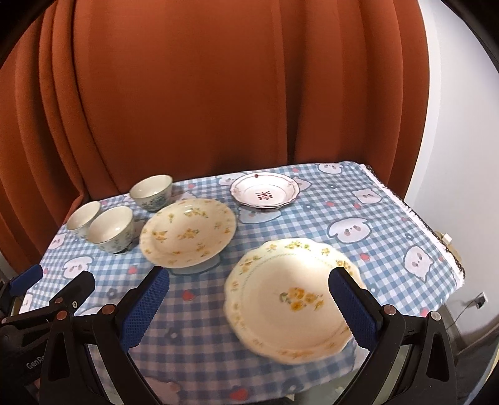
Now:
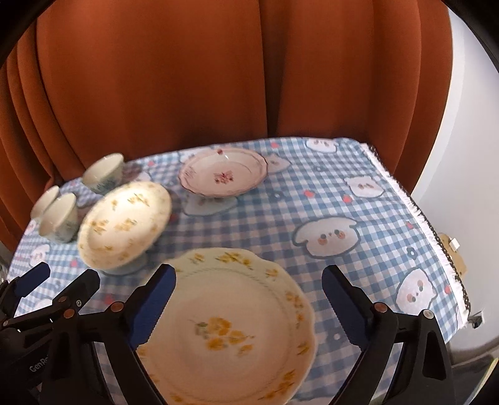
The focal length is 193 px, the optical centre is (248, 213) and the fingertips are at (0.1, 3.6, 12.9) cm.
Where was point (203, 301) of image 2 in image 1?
[281, 277]
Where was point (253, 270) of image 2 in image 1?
[311, 251]
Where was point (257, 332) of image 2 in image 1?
[323, 292]
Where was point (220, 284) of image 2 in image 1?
[290, 265]
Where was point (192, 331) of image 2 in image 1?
[278, 300]
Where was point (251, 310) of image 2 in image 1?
[317, 278]
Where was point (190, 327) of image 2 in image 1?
[275, 298]
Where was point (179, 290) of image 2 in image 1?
[261, 273]
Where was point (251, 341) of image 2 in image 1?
[321, 298]
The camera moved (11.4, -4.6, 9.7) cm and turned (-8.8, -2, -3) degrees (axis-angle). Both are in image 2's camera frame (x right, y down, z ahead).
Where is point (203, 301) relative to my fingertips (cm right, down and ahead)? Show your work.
In image 1: (281, 277)
Lens distortion: too large to triangulate
Depth by eye ~ 21.5 cm
Right of the camera ~ -5.5 cm
Down from the camera ~ 10.7 cm
Offset = (right, down, depth) - fingertips = (-5.5, 10.7, 21.5) - (0.1, 3.6, 12.9) = (-5.6, 7.1, 8.6) cm
Would the fingertips close on that exact spot? no
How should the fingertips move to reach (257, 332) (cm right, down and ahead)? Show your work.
In image 1: (323, 292)
Lens distortion: too large to triangulate
Depth by eye ~ 18.7 cm
Right of the camera ~ 1.0 cm
Down from the camera ~ 13.4 cm
Offset = (right, down, depth) - fingertips = (1.0, 13.4, 18.7) - (0.1, 3.6, 12.9) = (0.9, 9.8, 5.8) cm
Would the fingertips close on that exact spot? no
